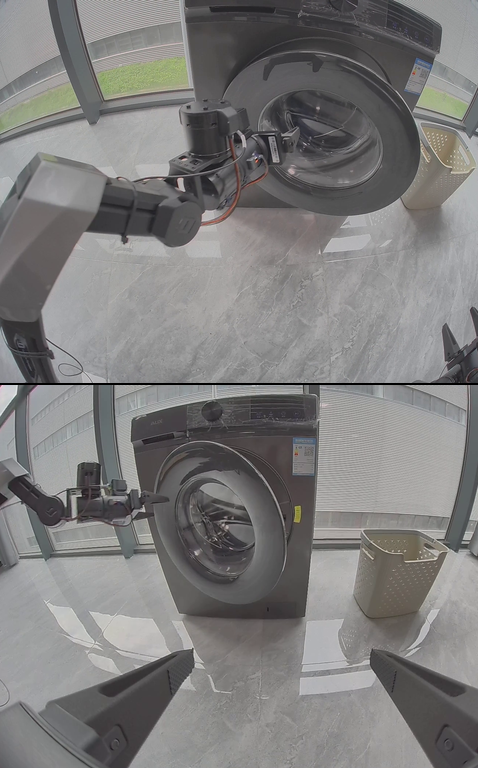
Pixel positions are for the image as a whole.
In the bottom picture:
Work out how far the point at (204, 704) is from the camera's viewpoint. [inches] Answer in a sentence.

The distance between the lens and the point at (204, 704) is 22.4 in.

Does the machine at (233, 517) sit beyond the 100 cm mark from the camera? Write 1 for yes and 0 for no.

0

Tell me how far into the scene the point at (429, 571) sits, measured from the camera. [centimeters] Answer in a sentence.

Relative to the camera, the point at (429, 571) sits at a depth of 54.3 cm.

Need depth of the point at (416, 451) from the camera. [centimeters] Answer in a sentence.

The estimated depth of the point at (416, 451) from the camera is 80.3 cm.

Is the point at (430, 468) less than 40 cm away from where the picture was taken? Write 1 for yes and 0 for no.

0

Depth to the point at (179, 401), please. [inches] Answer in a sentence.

The range from the camera to the point at (179, 401) is 37.9 in.

